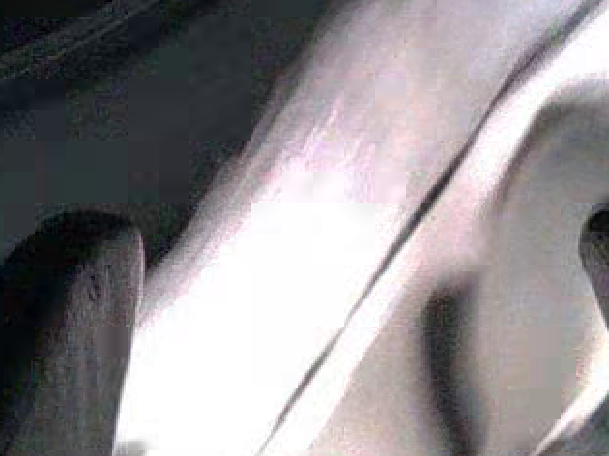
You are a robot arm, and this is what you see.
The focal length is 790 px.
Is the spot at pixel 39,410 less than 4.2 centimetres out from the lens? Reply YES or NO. NO
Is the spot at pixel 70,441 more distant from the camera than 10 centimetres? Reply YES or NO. NO
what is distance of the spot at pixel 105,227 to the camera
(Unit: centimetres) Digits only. 9.0
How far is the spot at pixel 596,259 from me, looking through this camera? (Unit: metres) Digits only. 0.100
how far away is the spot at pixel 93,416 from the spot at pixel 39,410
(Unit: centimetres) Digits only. 1.8
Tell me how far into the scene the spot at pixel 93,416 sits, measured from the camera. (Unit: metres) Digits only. 0.084
